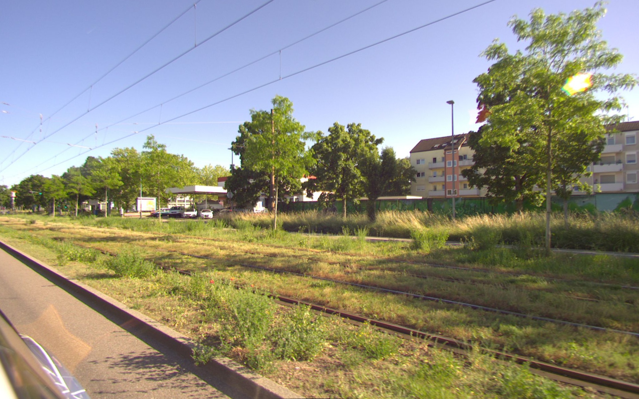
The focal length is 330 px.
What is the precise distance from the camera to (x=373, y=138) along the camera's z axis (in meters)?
32.9

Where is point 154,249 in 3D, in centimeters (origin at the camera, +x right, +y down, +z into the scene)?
(-589, 183, 1224)

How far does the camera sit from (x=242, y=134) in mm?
37375

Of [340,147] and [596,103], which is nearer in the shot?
[596,103]

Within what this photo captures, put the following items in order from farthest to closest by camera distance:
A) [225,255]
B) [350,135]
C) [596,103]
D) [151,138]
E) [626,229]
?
[350,135] → [151,138] → [626,229] → [225,255] → [596,103]

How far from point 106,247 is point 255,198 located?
24.6m

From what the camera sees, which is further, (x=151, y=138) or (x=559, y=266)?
(x=151, y=138)

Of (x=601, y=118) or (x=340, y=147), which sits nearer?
(x=601, y=118)

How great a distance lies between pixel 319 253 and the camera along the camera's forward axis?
1133cm

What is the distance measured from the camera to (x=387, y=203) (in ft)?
105

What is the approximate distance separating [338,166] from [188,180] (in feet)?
192

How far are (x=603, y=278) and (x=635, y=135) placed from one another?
197ft

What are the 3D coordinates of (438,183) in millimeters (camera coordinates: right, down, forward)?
(24686, -2924, 66365)

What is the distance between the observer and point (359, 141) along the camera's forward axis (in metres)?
29.1

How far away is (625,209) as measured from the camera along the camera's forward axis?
2087cm

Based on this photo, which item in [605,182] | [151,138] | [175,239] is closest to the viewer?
[175,239]

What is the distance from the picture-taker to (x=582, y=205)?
22.3 metres

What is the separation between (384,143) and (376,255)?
78.4 ft

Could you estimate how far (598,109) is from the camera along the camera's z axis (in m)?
7.24

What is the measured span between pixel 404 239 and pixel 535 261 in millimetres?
9865

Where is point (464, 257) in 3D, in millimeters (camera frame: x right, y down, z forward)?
(4281, 1637, 9509)

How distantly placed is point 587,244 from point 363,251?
30.3ft

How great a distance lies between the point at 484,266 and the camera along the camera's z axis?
8.25 metres
